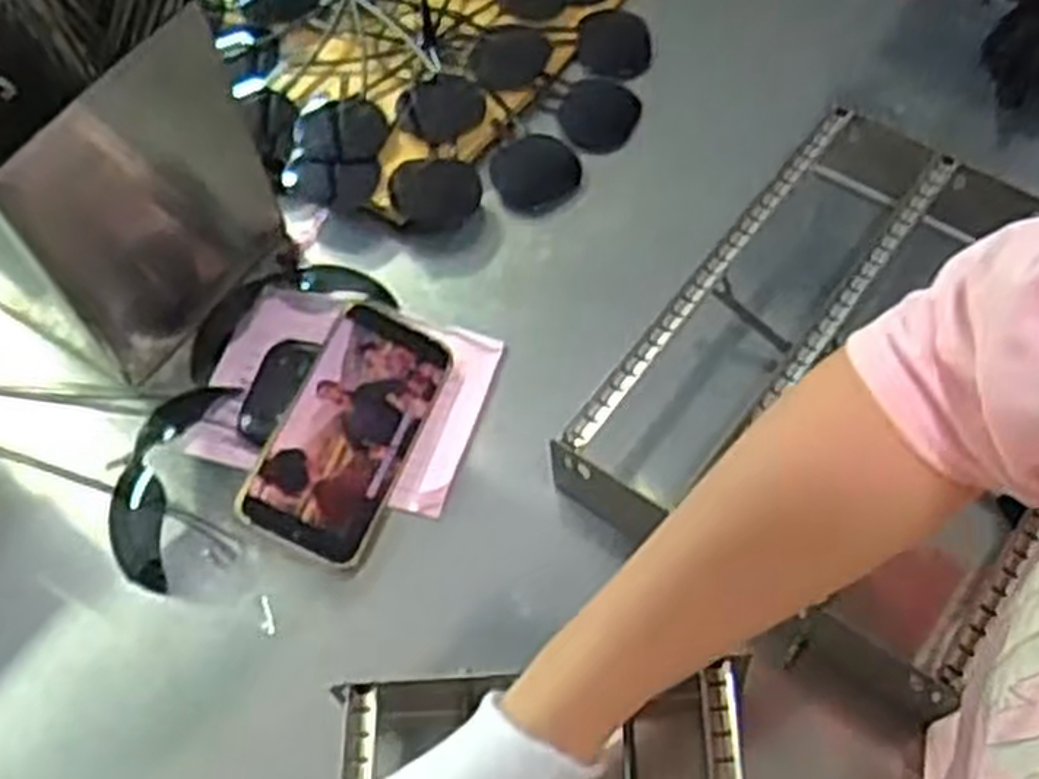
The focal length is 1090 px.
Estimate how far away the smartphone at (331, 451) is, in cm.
64.9
